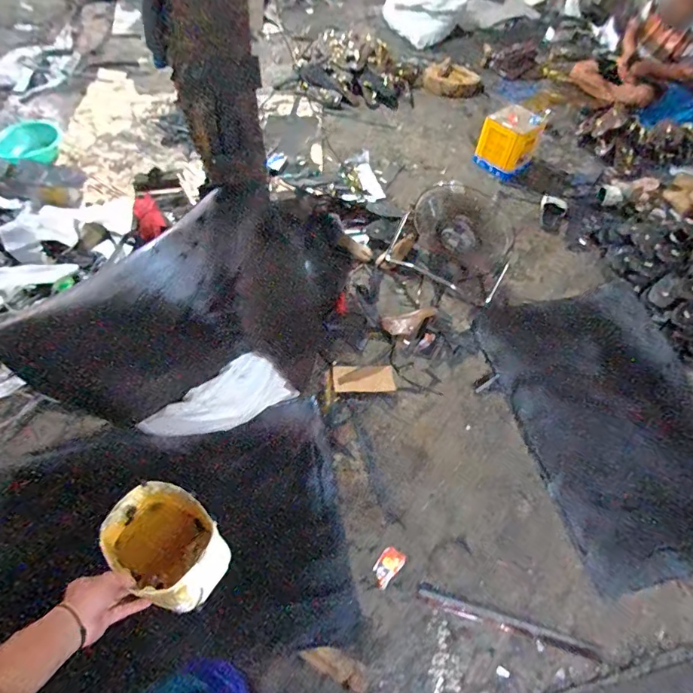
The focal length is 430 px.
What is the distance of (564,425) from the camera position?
152.4 cm

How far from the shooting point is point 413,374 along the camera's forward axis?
1617 millimetres

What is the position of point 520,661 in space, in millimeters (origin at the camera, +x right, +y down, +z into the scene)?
(459, 830, 1135)

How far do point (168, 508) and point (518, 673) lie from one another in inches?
40.02

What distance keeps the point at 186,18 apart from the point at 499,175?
5.466 feet

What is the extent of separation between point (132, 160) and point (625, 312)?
95.02 inches

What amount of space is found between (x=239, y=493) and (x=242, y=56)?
1.263 m

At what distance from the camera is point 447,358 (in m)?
1.651

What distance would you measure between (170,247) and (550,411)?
1363 millimetres

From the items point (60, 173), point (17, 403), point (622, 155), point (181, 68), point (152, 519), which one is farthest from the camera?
point (622, 155)

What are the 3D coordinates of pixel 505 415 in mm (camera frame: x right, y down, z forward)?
(570, 248, 1550)

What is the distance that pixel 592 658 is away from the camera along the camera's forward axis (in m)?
1.157

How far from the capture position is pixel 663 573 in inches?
50.58

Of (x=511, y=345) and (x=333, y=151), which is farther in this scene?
(x=333, y=151)

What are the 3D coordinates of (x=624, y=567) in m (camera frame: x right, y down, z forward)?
(0.833, 0.663, 1.294)

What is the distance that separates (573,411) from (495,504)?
47.1 centimetres

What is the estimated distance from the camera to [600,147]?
7.500ft

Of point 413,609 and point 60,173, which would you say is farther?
point 60,173

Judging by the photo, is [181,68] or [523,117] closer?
[181,68]

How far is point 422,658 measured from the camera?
1.126m

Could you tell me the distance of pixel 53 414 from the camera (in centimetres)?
144.2

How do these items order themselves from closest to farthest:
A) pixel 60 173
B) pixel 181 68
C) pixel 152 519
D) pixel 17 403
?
pixel 152 519
pixel 181 68
pixel 17 403
pixel 60 173

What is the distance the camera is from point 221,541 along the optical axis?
663 mm
